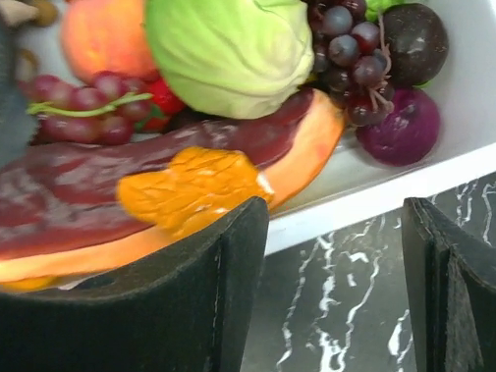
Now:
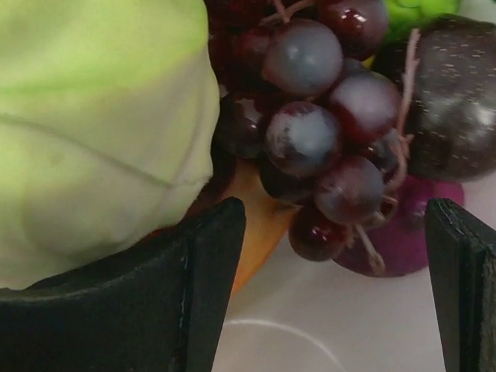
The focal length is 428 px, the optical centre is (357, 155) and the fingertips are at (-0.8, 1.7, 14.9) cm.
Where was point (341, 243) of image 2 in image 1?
[371, 113]
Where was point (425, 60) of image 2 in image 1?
[388, 21]
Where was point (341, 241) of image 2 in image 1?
[371, 111]
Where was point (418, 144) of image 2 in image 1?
[395, 59]
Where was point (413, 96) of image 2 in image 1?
[387, 35]
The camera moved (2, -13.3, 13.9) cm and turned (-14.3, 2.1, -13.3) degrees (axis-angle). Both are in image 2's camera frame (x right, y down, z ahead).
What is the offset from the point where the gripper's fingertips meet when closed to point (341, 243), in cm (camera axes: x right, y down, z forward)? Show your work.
Match in image 1: (371, 113)
Lens distortion: small
Corrected for the turn = (371, 113) rotated by (14.3, -2.1, 13.3) degrees = (378, 4)
Shift in y = 4 - 243 = -239 px
Pixels from centre = 4 - 155 = -151 px
Depth = (focal length × move down - pixels from centre × move ahead) / shift = (428 × (-13.3) - (-151) × 13.9) / (-239) = (-5692.4 - (-2098.9)) / (-239) = -3593.5 / (-239) = 15.0 cm
Right of the camera = (x - centre x) × depth / focal length = (341 - 357) × 15.0 / 428 = -0.6 cm
Down from the camera = (y - centre y) × depth / focal length = (243 - 155) × 15.0 / 428 = 3.1 cm
From the fingertips = (right, down, depth) - fingertips = (-0.6, 3.1, 15.0) - (-0.8, 1.7, 14.9) = (0.2, 1.4, 0.1) cm
Would closing now pinch that exact spot? yes
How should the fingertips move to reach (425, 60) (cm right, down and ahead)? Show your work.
Match in image 1: (388, 21)
Lens distortion: small
Corrected for the turn = (388, 21) rotated by (14.3, -2.1, 13.3) degrees = (422, -97)
Shift in y = -97 - 60 = -157 px
Pixels from centre = -97 - 155 = -252 px
Depth = (focal length × move down - pixels from centre × move ahead) / shift = (428 × (-13.3) - (-252) × 13.9) / (-157) = (-5692.4 - (-3502.8)) / (-157) = -2189.6 / (-157) = 13.9 cm
Right of the camera = (x - centre x) × depth / focal length = (425 - 357) × 13.9 / 428 = 2.2 cm
Down from the camera = (y - centre y) × depth / focal length = (60 - 155) × 13.9 / 428 = -3.1 cm
From the fingertips = (right, down, depth) - fingertips = (2.2, -3.1, 13.9) - (-0.8, 1.7, 14.9) = (3.0, -4.8, -1.0) cm
Would closing now pinch that exact spot? no
